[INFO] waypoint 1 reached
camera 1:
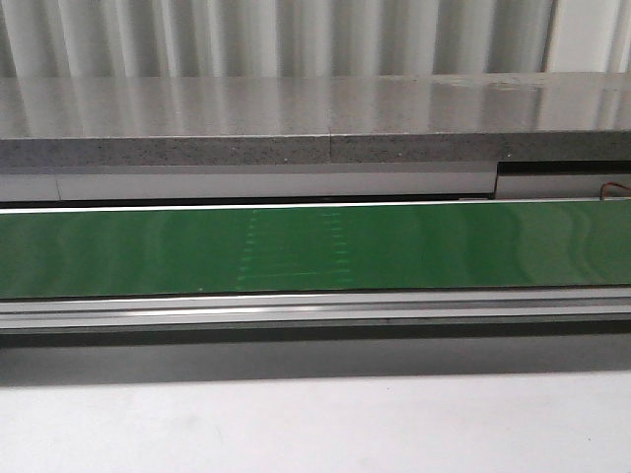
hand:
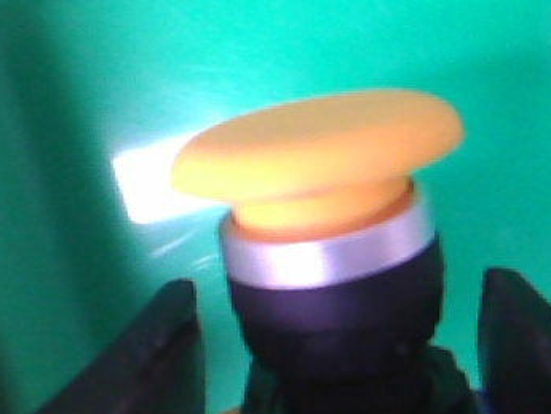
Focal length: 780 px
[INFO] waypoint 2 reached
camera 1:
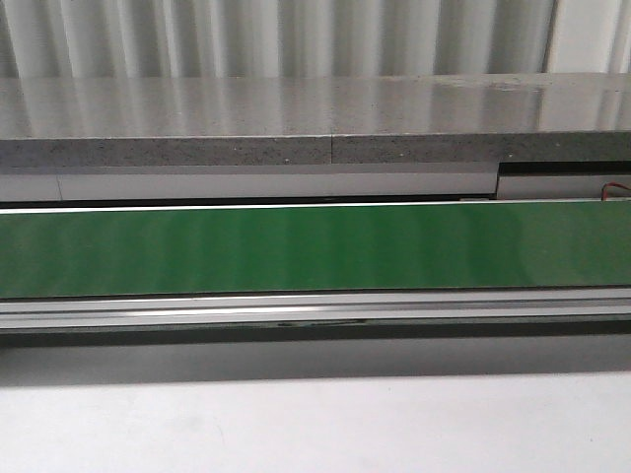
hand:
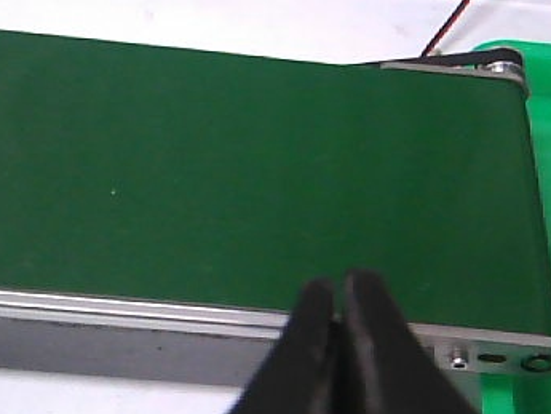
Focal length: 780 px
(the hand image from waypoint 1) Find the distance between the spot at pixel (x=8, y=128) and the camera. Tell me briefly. It's 18.8 cm away.
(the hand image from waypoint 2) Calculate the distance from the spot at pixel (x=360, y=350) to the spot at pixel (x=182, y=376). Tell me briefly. About 28.8 cm apart.
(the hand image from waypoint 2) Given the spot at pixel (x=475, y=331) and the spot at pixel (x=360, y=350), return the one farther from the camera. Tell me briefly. the spot at pixel (x=475, y=331)
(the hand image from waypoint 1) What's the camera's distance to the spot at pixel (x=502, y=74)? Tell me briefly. About 18.5 cm.
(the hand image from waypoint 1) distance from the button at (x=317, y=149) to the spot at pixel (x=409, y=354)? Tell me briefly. Just about 2.8 cm.
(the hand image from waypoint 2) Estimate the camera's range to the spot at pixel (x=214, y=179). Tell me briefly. Its depth is about 35.8 cm.
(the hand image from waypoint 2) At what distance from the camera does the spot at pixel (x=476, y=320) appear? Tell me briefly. Approximately 32.0 cm.
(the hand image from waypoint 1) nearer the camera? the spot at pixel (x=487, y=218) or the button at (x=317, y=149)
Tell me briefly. The button at (x=317, y=149) sits closer.
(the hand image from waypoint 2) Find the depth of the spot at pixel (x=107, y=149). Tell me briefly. Looks like 36.5 cm.
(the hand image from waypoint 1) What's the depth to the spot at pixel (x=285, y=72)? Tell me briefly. The camera is 18.7 cm from the spot at pixel (x=285, y=72).
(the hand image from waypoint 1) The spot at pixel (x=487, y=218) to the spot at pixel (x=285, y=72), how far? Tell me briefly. ~6.0 cm
